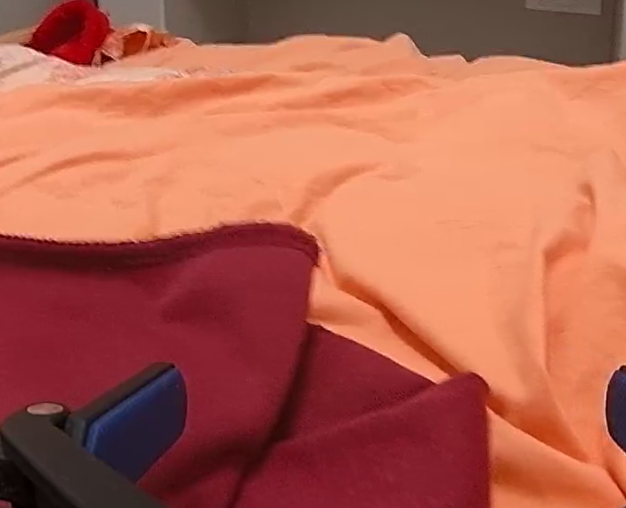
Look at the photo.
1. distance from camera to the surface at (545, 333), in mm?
Close to 251 millimeters.
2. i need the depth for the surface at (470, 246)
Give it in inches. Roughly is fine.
Roughly 12 inches from the viewpoint.
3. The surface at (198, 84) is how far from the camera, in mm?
It's about 621 millimeters away.
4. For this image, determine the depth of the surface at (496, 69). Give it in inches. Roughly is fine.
Looks like 42 inches.
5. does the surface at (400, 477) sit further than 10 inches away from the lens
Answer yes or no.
No
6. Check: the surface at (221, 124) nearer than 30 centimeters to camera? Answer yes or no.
No
